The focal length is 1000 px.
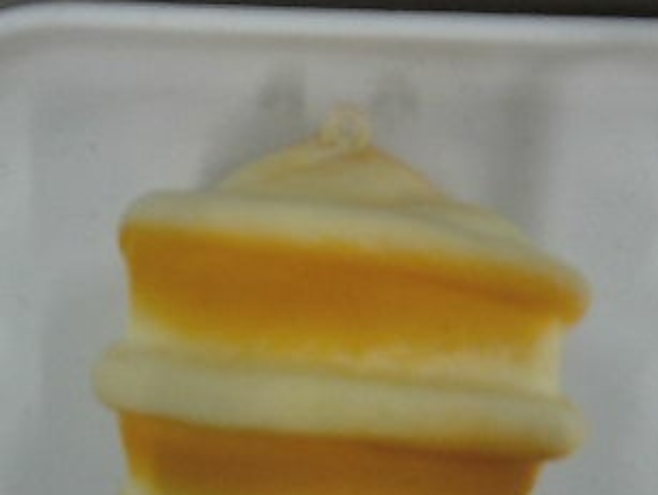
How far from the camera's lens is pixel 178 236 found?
118mm

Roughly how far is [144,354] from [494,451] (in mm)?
42

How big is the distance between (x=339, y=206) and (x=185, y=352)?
0.082 feet

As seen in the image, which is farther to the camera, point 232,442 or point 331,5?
point 331,5

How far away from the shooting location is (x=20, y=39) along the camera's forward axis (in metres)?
0.13

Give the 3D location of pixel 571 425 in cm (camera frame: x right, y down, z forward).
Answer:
(2.9, 2.1, 12.1)

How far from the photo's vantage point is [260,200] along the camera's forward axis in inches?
4.66

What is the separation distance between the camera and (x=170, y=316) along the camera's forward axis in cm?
11.9

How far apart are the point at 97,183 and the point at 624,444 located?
88mm

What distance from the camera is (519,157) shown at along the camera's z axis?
144 mm

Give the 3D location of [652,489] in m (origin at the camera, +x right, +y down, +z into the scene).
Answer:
(0.050, 0.037, 0.157)

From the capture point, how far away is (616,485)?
0.16 meters

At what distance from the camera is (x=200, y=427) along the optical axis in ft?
0.37

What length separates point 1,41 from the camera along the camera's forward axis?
128mm

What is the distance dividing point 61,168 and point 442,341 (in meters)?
0.06

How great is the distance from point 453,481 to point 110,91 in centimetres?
7.0

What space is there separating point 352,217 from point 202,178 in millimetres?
35

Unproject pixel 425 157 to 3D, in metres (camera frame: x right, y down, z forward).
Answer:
(0.014, -0.013, 0.143)

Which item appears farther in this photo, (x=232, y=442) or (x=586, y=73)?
(x=586, y=73)

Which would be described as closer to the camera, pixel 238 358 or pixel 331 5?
pixel 238 358

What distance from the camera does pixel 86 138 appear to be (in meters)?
0.14
